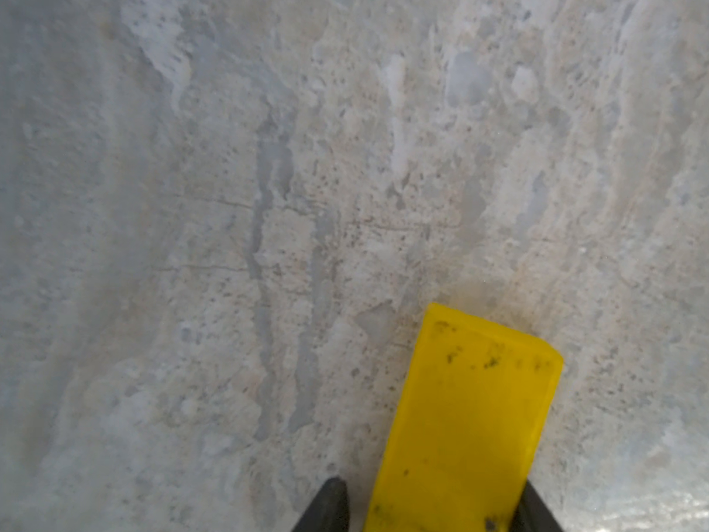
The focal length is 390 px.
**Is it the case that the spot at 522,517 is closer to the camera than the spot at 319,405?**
Yes.

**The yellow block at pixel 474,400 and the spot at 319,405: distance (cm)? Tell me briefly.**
I get 3.9 centimetres.

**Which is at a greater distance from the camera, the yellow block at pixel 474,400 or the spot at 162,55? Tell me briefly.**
Looks like the spot at 162,55.

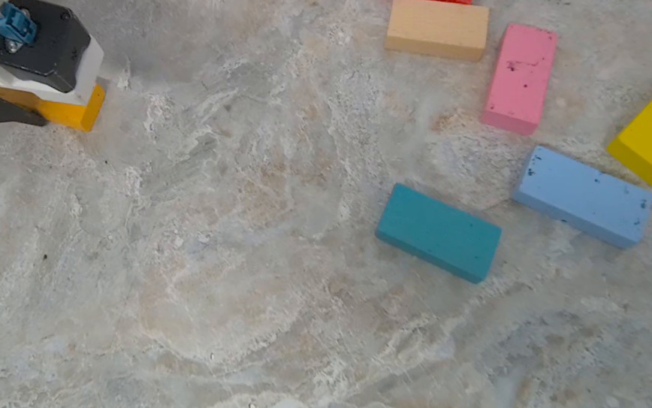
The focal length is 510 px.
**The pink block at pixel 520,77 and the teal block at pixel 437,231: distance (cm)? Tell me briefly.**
I get 10.4 centimetres.

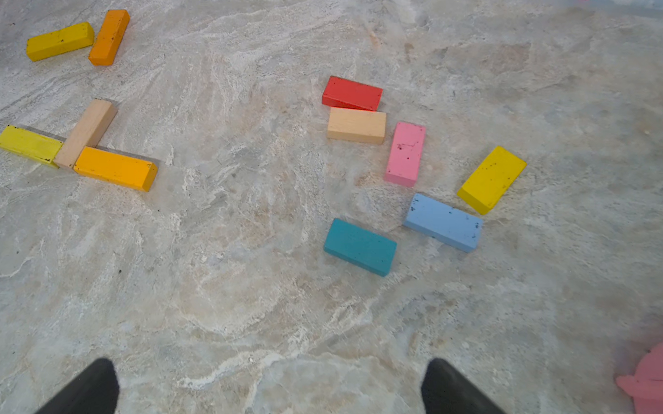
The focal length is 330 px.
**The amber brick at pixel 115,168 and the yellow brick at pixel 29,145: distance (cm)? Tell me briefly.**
I get 12.1 centimetres.

